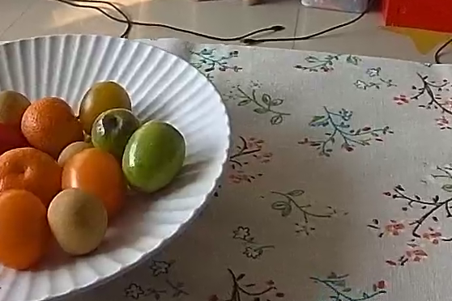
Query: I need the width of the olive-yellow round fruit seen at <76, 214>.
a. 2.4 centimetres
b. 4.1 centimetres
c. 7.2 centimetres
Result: a
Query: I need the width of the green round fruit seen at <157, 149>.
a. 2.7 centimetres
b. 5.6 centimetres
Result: a
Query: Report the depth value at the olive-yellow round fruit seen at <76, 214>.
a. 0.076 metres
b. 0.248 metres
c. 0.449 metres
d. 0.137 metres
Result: b
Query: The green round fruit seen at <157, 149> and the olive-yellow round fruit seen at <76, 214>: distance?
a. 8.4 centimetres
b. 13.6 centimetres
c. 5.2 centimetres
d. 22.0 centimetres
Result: c
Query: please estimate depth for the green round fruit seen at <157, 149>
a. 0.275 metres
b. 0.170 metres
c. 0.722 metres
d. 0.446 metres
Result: a
